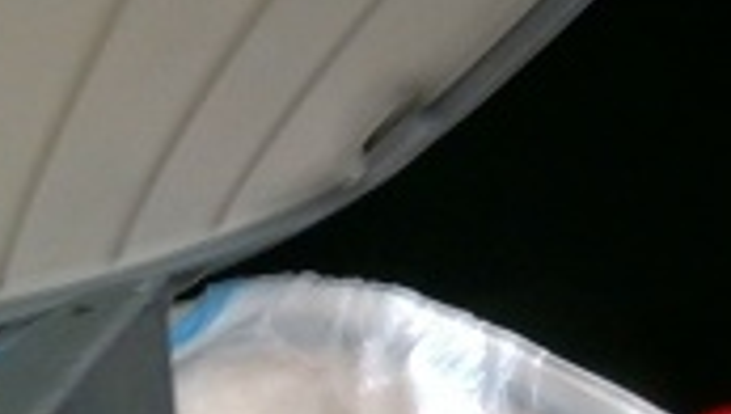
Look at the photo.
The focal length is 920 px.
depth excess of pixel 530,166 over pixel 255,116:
857 mm
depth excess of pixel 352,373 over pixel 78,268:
43 mm
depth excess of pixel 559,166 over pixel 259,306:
805 mm
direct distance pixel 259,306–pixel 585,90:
839 mm
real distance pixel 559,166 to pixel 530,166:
35 mm
